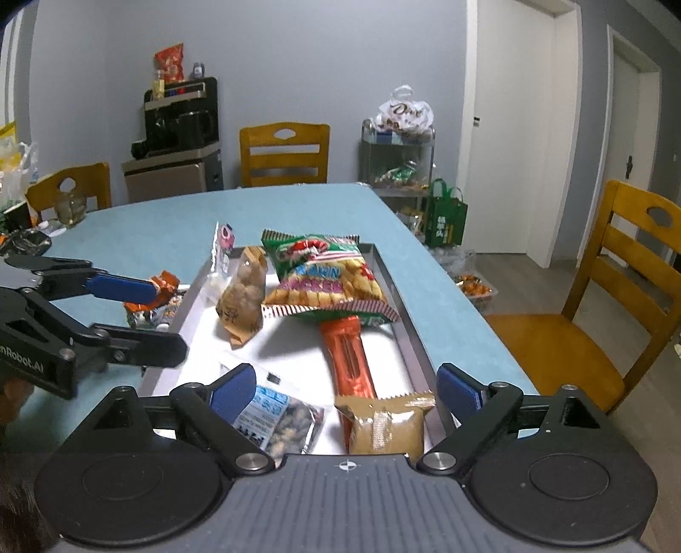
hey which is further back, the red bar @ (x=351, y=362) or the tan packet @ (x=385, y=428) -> The red bar.
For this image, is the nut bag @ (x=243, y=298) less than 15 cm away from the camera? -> Nope.
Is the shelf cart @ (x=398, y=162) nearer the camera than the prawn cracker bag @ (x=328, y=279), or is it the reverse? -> The prawn cracker bag.
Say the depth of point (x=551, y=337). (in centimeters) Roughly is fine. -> 74 cm.
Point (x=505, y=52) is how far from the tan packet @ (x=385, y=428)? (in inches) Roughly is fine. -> 81 in.
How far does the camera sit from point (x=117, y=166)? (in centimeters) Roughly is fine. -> 125 cm.
